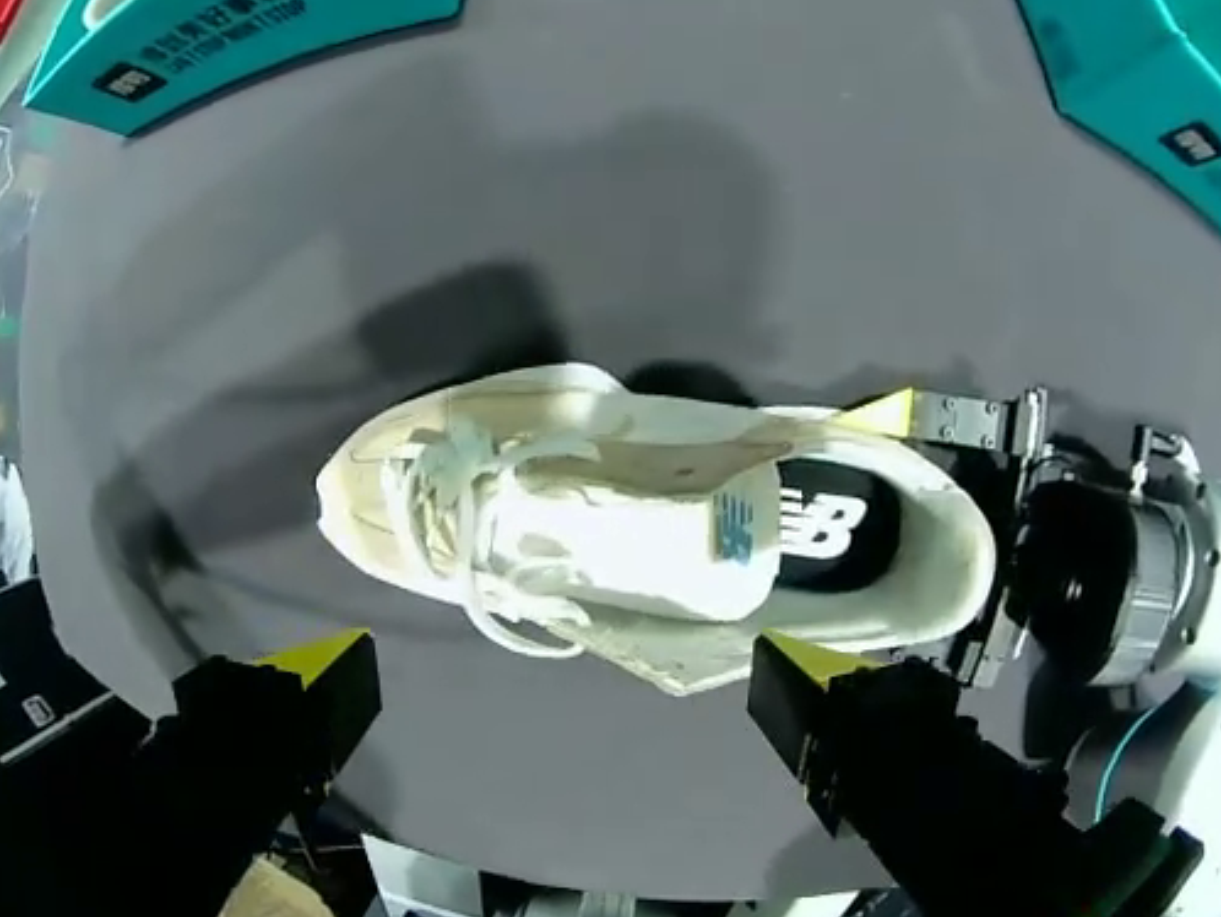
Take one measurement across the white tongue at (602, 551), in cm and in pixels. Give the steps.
Physical size ≈ 10.4 cm
Edges: (481, 559), (777, 541)
Apparent size = √((777 - 481)² + (559 - 541)²) = 297 px
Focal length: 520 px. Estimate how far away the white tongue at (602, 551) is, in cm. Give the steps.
Distance from the camera = focal length × physical size / apparent size = 520 × 10.4 / 297 = 18.2 cm
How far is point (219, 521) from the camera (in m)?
0.30
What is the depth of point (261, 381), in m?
0.28
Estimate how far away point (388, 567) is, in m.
0.21
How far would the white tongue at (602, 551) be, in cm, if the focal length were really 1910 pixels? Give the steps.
Distance from the camera = focal length × physical size / apparent size = 1910 × 10.4 / 297 = 66.9 cm
